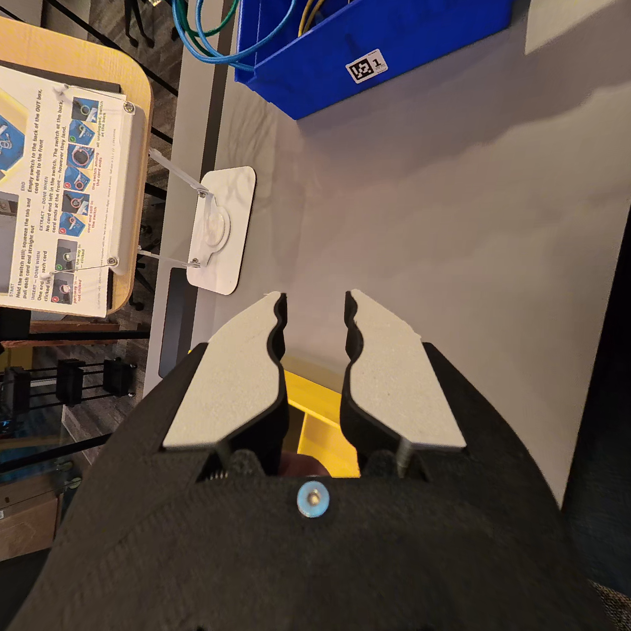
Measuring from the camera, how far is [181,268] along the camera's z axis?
1.899ft

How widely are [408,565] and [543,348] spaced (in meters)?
0.263

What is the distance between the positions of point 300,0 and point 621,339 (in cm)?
57.6

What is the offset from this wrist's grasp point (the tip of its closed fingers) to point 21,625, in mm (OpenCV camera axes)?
(-43, 56, -104)

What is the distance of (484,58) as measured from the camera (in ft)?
0.861

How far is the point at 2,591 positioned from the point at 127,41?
13.446 ft

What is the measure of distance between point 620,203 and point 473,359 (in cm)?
16.3

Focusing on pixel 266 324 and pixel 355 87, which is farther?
pixel 355 87

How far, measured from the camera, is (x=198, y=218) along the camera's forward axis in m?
0.535

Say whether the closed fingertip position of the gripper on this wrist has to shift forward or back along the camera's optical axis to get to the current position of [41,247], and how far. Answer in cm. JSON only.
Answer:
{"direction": "forward", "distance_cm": 19.1}

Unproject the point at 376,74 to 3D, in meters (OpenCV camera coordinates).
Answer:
(0.072, -0.283, 0.311)

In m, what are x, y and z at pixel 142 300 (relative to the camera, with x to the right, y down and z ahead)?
(-1.429, -0.121, 2.191)

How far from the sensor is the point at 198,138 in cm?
55.5

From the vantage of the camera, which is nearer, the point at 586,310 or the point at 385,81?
the point at 586,310

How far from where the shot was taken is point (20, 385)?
1673 mm

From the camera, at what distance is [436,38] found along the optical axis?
263 millimetres

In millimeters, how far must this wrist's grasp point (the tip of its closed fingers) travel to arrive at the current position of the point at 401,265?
194

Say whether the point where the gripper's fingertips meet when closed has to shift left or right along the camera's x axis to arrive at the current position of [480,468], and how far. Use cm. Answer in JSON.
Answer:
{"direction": "right", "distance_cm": 3.5}

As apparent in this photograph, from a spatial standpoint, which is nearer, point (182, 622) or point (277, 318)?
point (182, 622)

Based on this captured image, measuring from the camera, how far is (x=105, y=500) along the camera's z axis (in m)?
0.052

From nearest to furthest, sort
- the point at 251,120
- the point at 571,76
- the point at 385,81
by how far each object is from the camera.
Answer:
the point at 571,76
the point at 385,81
the point at 251,120

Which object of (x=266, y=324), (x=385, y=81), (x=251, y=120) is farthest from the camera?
(x=251, y=120)

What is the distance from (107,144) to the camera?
1.091 ft

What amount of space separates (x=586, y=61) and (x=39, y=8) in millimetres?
6433

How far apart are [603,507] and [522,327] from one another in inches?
5.80

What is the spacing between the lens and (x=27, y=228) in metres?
0.329

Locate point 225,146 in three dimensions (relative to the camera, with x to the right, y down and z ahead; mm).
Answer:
(-170, -321, 501)
